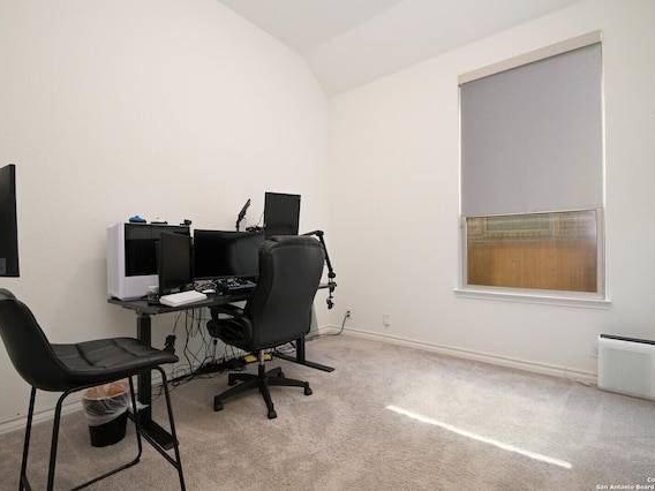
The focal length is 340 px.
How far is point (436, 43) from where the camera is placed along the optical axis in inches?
136

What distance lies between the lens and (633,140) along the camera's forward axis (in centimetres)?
256

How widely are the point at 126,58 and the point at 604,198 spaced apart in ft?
13.0

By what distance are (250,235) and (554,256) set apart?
2730mm

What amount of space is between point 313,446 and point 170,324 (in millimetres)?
1680

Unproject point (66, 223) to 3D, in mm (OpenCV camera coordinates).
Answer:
(-1809, -155, 2338)

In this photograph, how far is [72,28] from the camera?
2.38 metres

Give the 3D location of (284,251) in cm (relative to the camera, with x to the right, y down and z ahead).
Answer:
(-27, 4, 213)

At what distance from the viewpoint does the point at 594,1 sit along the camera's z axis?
2690mm

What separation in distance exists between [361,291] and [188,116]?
2.69 meters

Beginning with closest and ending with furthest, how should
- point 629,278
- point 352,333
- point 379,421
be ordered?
point 379,421 → point 629,278 → point 352,333

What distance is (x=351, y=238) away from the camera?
4.33 m

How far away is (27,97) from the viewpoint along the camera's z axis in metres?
2.19

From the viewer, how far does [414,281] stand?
3754 mm

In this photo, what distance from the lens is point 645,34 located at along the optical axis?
2.51 m

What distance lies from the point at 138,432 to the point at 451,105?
146 inches

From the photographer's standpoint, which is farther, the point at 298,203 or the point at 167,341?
the point at 298,203

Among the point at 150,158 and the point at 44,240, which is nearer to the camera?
the point at 44,240

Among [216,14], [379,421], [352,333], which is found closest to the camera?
[379,421]

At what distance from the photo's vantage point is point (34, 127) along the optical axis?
221 cm

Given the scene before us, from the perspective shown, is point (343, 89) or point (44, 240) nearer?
point (44, 240)

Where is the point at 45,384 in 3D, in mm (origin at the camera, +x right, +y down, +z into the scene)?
(-1019, 502, 1219)

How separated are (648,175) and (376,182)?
240cm
